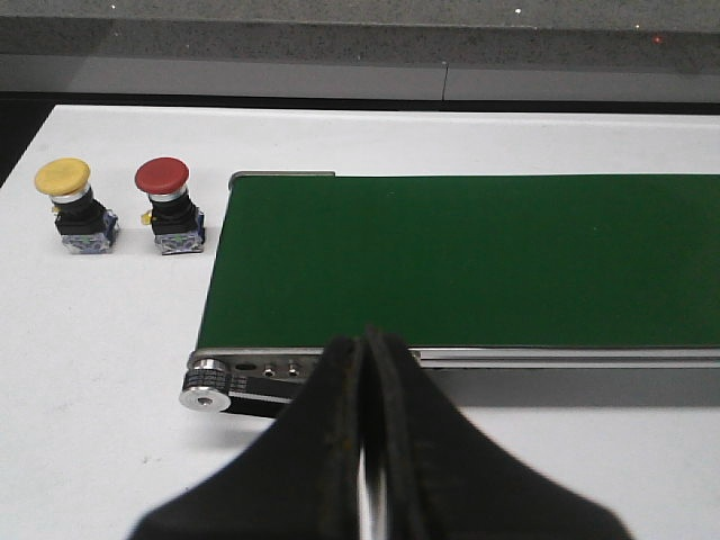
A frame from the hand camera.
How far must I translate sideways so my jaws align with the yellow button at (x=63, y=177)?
21.1 cm left
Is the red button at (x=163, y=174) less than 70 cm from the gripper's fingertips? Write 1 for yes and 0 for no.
1
